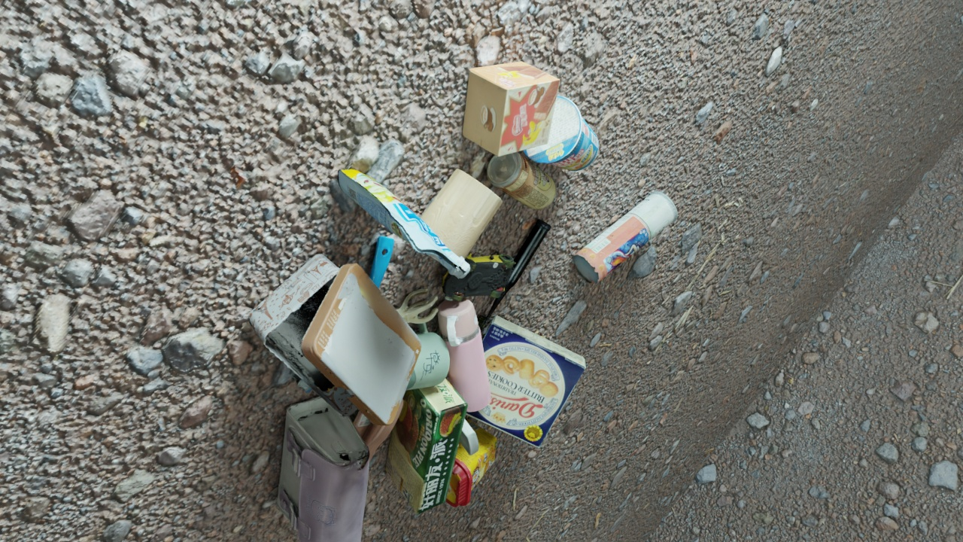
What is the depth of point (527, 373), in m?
1.197
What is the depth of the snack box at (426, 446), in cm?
115.6
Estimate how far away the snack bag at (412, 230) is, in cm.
81.1
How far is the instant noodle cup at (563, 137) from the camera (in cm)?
101.5
